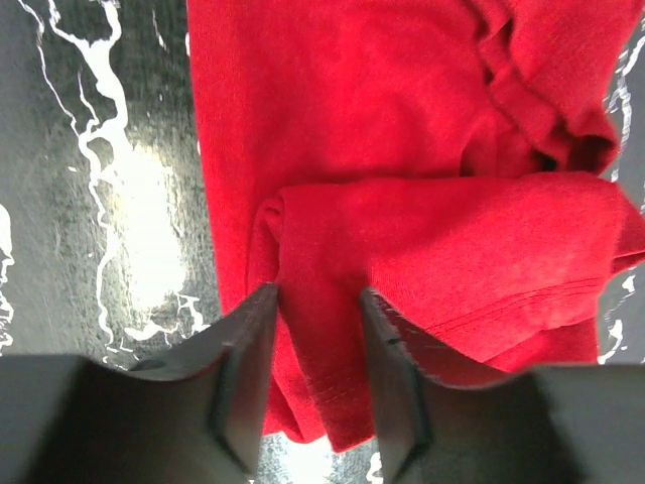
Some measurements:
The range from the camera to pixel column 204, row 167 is 16.2 cm.
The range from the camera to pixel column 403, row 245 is 14.5 cm.
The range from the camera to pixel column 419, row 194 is 15.6 cm.
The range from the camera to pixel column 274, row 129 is 15.9 cm.
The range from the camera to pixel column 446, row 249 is 14.7 cm.
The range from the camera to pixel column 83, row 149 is 16.1 cm.
